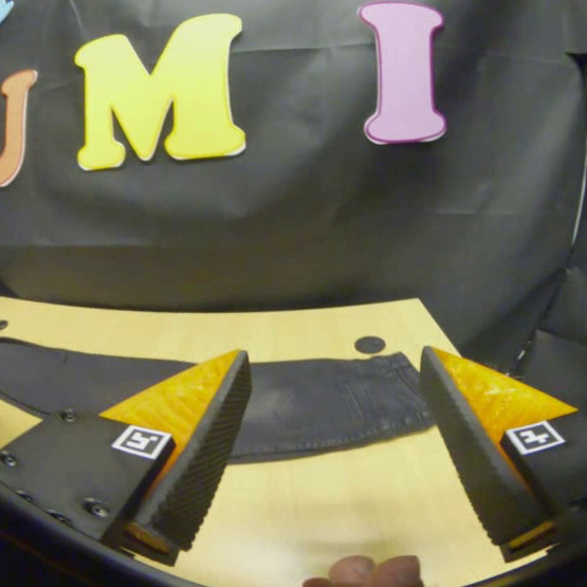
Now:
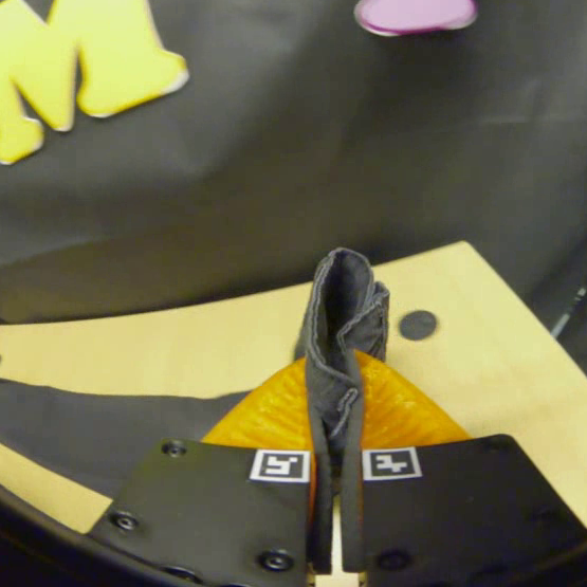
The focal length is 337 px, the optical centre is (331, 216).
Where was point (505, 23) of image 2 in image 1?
[471, 134]
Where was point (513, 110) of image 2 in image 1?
[468, 202]
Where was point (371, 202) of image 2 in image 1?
[350, 257]
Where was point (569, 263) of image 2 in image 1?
[513, 332]
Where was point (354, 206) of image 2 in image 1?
[337, 258]
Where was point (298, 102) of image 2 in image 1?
[313, 179]
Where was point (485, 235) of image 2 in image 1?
[434, 296]
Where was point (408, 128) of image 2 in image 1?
[385, 208]
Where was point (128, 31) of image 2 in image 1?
[212, 105]
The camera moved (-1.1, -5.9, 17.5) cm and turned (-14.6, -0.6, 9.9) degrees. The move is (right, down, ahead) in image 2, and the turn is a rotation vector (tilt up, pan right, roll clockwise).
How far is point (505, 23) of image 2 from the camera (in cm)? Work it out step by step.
Same point in image 1: (471, 134)
Lens distortion: too large to triangulate
Estimated depth ≈ 34.1 cm
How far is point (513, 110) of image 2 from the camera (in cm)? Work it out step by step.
Same point in image 1: (468, 202)
Lens distortion: too large to triangulate
Estimated depth ≈ 42.6 cm
